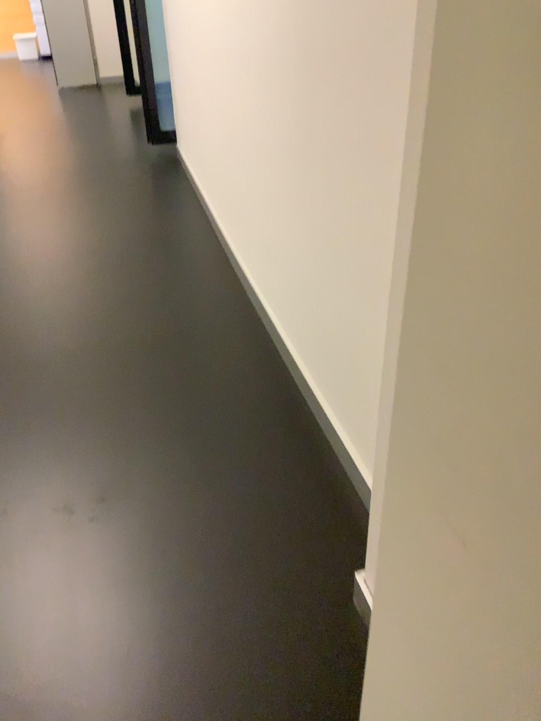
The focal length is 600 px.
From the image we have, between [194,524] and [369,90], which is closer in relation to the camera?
[369,90]

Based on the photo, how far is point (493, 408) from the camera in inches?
17.2

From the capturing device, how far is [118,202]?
11.3 feet

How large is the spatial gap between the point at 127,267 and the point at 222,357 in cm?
89

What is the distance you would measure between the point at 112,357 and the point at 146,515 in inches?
29.4

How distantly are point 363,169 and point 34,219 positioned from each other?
101 inches

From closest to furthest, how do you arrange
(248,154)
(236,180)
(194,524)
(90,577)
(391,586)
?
(391,586) < (90,577) < (194,524) < (248,154) < (236,180)

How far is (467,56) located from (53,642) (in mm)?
1250

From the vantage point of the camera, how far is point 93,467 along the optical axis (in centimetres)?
162

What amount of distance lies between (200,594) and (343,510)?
40 centimetres

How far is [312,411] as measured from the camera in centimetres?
177

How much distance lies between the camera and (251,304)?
2336 mm

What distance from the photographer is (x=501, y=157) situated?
1.25 ft

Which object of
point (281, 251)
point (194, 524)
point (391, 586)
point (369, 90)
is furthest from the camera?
point (281, 251)

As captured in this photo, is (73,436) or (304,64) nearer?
(304,64)

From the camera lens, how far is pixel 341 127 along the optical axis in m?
1.25

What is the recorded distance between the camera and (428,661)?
636 mm

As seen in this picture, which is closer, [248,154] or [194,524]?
[194,524]

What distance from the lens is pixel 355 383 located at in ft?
4.73

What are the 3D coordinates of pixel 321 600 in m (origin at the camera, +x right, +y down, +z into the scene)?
(0.11, 0.52, 1.25)

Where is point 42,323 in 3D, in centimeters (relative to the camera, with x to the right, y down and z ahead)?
(-87, -11, 229)

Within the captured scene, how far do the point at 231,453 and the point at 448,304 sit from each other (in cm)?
124

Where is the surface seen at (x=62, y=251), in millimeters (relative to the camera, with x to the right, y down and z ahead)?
(-996, -490, 2881)
